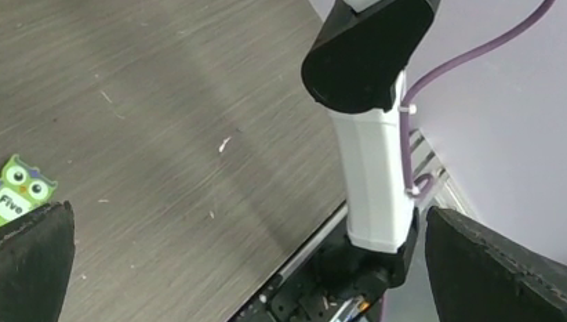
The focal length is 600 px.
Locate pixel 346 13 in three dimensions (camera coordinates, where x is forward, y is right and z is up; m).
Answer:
(0.412, 0.043, 0.102)

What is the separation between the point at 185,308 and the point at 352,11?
354 mm

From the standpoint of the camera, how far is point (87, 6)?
64.8 cm

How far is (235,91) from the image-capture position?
741 millimetres

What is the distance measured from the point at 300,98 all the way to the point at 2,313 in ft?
2.340

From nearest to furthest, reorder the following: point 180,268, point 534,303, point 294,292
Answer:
point 534,303, point 180,268, point 294,292

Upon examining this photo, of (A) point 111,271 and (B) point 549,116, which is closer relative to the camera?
(A) point 111,271

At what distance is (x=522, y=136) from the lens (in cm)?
83.8

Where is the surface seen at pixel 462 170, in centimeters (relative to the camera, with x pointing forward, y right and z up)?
(92.2, 27.2, -1.4)

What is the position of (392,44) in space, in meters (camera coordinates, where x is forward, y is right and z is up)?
(0.404, 0.073, 0.079)

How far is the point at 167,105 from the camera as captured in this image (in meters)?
0.673

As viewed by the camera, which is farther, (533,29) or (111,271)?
(533,29)

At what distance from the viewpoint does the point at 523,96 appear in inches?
31.80

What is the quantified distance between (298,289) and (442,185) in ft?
1.145

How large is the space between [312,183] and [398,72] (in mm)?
365

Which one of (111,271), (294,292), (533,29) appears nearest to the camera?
(111,271)

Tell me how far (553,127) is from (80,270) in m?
0.622

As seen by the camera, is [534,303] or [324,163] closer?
[534,303]

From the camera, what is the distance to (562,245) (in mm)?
885

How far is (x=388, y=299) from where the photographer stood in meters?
0.784

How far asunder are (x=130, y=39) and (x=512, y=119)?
20.63 inches

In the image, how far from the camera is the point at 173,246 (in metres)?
0.621

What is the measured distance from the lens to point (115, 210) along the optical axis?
0.594 metres
